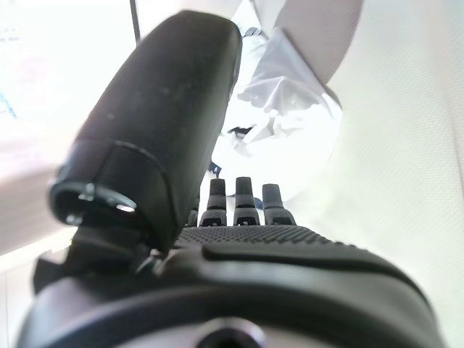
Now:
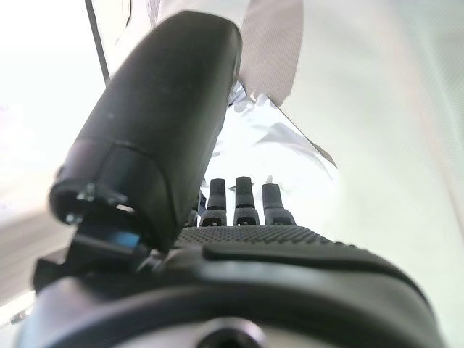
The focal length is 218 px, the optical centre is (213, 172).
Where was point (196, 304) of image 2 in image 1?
on the gripper
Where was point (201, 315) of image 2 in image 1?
on the gripper
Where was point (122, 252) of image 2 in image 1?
on the gripper
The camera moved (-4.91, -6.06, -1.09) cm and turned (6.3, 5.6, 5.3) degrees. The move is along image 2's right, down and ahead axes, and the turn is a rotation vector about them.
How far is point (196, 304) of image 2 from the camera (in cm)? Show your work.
Same point in image 1: it moves with the camera, so can't triangulate
Depth by eye ≈ 4.9 cm
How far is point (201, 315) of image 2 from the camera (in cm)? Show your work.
Same point in image 1: it moves with the camera, so can't triangulate
Depth by eye ≈ 4.8 cm
